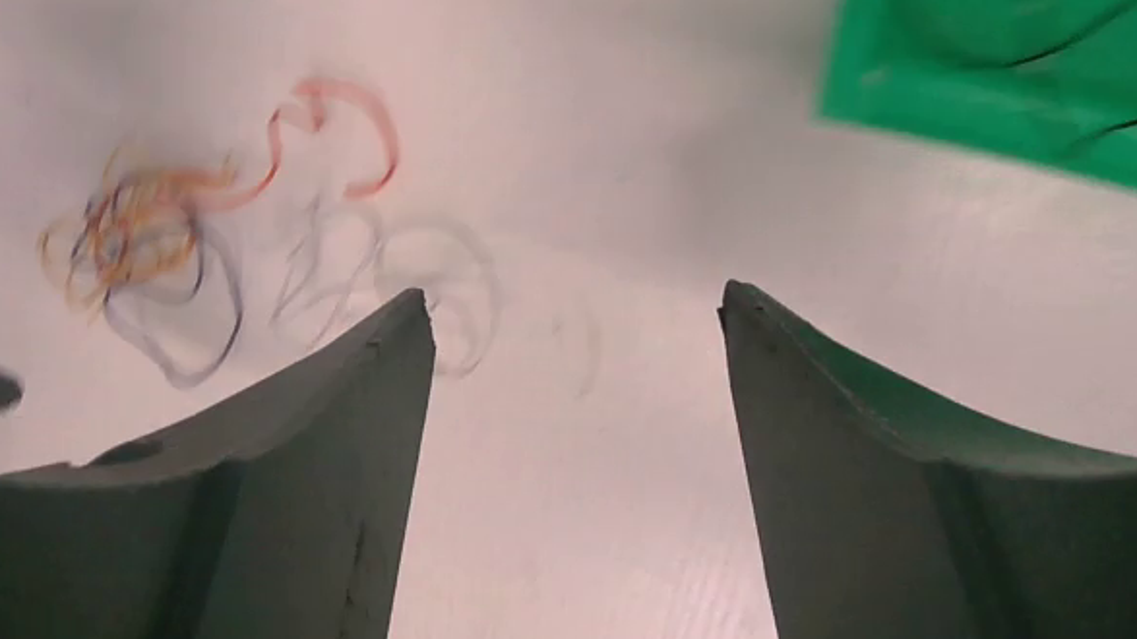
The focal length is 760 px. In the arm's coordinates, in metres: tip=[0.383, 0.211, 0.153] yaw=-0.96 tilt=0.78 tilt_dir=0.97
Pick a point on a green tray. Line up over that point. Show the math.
Green tray: at (1023, 12)
Where the gripper would land: (708, 198)
Error right in the picture ≈ 0.099 m
Error up in the picture ≈ 0.064 m
Picture right, in the arm's axes = (cos(yaw), sin(yaw)) = (cos(-0.96), sin(-0.96)) = (0.574, -0.819)
Picture up, in the arm's axes = (-sin(yaw), cos(yaw)) = (0.819, 0.574)
Move = error right × picture right + error up × picture up = 0.099 × (0.574, -0.819) + 0.064 × (0.819, 0.574) = (0.109, -0.044) m
Goal = tip + move = (0.383, 0.211) + (0.109, -0.044) = (0.492, 0.167) m
Length of the move = √(0.109² + (-0.044)²) = 0.118 m
Lined up before the move (within 0.02 m)? 0.118 ≥ 0.02, so no
